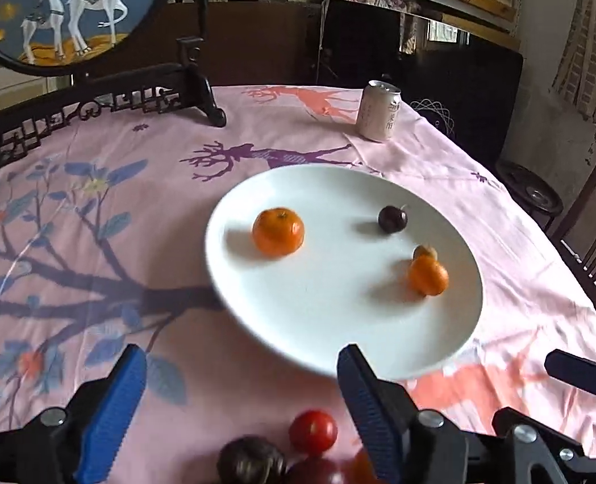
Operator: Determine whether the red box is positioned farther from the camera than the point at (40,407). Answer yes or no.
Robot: No red box in this image
Operator: Find a drink can. Give the pixel, then the depth in cm.
Robot: (378,111), 51.1 cm
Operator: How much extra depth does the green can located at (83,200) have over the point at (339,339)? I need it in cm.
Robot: Not in this picture
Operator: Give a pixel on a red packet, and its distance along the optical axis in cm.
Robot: No red packet visible
